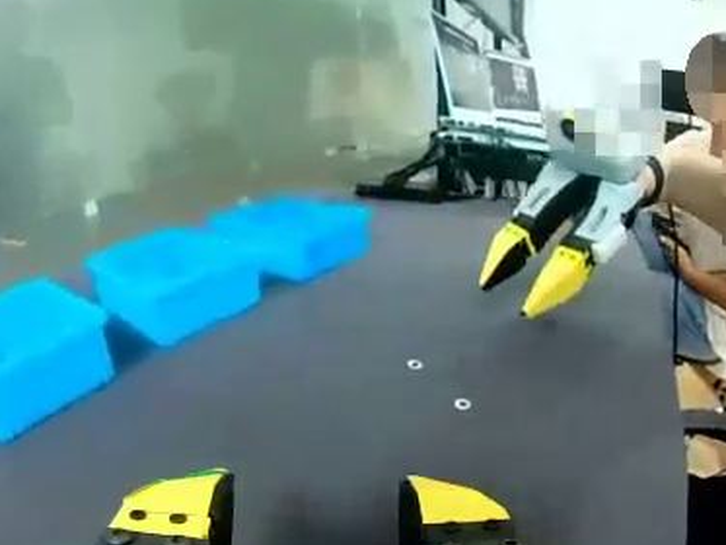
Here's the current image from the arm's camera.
Less than 330 mm between the lens and point x=364, y=503? Reply YES or NO.
YES.
Pick the nearer of point x=470, y=22 and point x=67, y=90. Use a full sentence.
Weighing point x=470, y=22 against point x=67, y=90 for camera distance, the nearer is point x=67, y=90.
Depth estimate for point x=86, y=4, please. (Unit: mm) Use a full sentence.
The camera depth at point x=86, y=4 is 411 mm.
What distance is point x=612, y=61 from the camera at? (Unit: mm) Use a full sentence.
From the look of it, point x=612, y=61 is 1396 mm from the camera.
